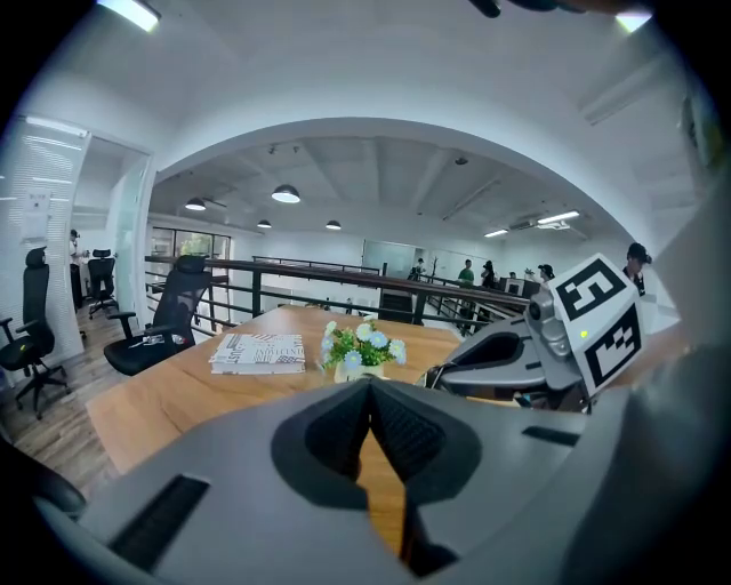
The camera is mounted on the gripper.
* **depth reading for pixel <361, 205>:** 5.1 meters
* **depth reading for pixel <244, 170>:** 3.1 meters
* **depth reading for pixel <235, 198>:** 4.1 meters
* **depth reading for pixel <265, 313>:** 0.8 meters
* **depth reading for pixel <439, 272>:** 5.3 meters
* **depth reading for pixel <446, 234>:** 5.0 meters
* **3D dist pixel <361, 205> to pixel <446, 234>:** 2.8 meters
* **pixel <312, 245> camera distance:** 5.5 meters
